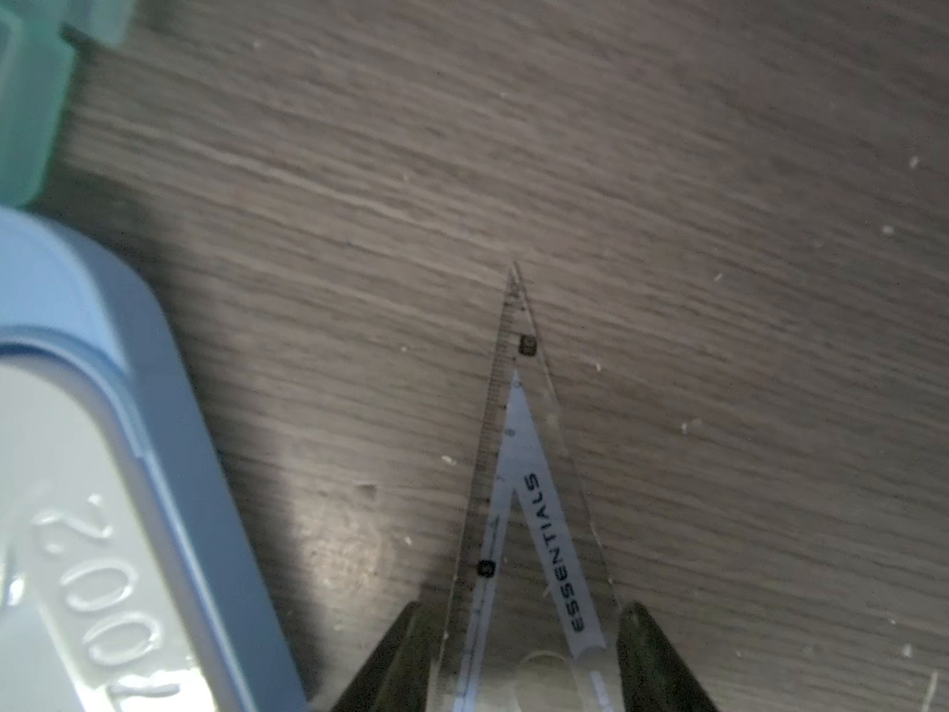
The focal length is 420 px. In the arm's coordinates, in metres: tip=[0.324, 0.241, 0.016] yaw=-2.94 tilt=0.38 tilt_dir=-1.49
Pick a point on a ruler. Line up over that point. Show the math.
Ruler: at (526, 690)
Where the gripper would land: (539, 609)
Error right in the image ≈ -0.003 m
Error up in the image ≈ -0.020 m
Image right, in the arm's axes = (cos(yaw), sin(yaw)) = (cos(-2.94), sin(-2.94)) = (-0.980, -0.200)
Image up, in the arm's axes = (-sin(yaw), cos(yaw)) = (0.200, -0.980)
Move = error right * image right + error up * image up = -0.003 * (-0.980, -0.200) + (-0.020) * (0.200, -0.980) = (-0.001, 0.020) m
Target = tip + move = (0.324, 0.241) + (-0.001, 0.020) = (0.323, 0.261) m
Length of the move = sqrt((-0.001)^2 + 0.020^2) = 0.02002 m
Already lined up (within 0.02 m)? 0.02002 >= 0.02, so no
